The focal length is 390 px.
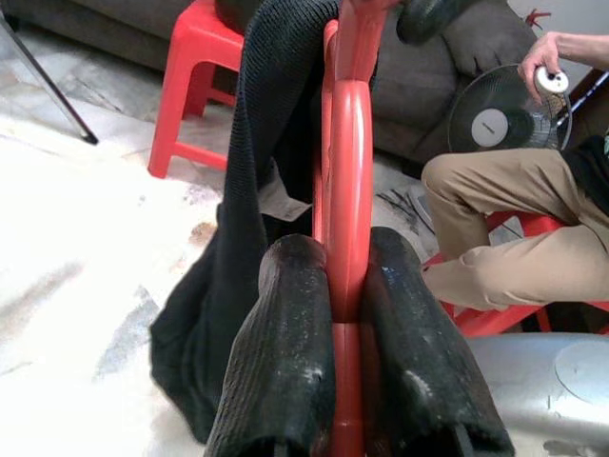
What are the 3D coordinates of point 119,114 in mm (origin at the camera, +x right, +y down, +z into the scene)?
(-606, -361, 1217)

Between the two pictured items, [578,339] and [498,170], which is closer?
[578,339]

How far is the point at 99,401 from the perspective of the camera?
726mm

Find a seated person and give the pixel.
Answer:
[504,239]

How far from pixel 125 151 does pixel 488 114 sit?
3.626 ft

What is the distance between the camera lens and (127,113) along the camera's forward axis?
122.9cm

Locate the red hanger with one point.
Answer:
(347, 190)

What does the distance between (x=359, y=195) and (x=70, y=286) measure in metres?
0.940

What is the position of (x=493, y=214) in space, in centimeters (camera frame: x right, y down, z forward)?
(49.2, -3.5, 102.4)

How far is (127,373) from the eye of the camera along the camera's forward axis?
769 millimetres

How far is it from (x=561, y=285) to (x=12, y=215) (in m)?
1.203

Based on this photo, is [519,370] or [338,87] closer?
[338,87]

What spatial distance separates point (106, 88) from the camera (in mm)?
1274

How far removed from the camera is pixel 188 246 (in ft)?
3.291

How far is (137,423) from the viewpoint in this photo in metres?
0.724

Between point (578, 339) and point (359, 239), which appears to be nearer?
point (359, 239)

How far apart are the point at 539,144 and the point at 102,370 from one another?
1.262m

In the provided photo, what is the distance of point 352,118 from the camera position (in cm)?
7.7

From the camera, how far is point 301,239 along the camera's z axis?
0.272 ft
